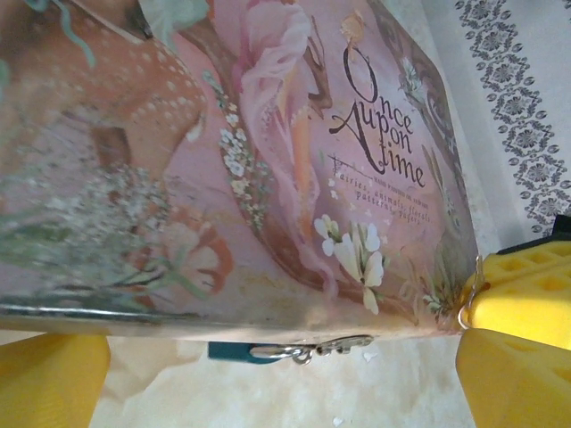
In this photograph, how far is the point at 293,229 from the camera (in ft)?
0.32

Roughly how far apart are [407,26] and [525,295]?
49.7cm

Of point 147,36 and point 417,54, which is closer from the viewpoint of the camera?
point 147,36

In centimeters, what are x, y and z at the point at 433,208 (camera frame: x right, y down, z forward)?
(7.5, -0.4, 17.1)

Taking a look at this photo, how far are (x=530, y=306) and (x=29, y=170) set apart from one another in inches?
6.28

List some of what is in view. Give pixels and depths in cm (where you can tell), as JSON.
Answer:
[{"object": "pink illustrated box", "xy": [268, 160], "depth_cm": 9.7}, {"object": "padlock", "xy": [268, 351]}]

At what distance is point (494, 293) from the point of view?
0.14 meters

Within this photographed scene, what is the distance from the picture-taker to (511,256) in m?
0.16

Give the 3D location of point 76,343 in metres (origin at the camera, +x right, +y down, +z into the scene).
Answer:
(-0.048, 0.030, 0.082)

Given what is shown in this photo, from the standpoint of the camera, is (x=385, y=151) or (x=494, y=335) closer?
(x=494, y=335)

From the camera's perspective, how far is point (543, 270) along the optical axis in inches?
5.75

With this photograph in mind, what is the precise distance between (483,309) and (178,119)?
13.6 centimetres

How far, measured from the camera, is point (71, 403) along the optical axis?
0.264 ft

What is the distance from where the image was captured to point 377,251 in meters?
0.13

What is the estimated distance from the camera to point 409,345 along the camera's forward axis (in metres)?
0.29

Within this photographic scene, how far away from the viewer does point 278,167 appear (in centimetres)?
10.0

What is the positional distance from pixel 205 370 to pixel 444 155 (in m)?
0.17

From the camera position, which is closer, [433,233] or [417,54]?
[433,233]
